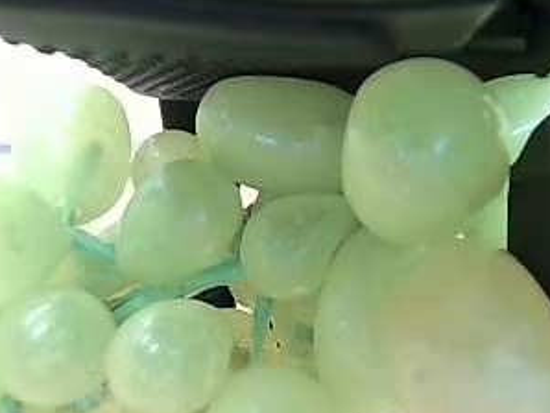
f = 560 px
nearer the camera? pixel <45, 89> or pixel <460, 67> Pixel <460, 67> is nearer.
Has pixel <124, 185> got more than 4cm of space between it and the camera? Yes.
Camera-to-pixel <279, 163> range? I need it in cm. Estimated at 8.1cm.
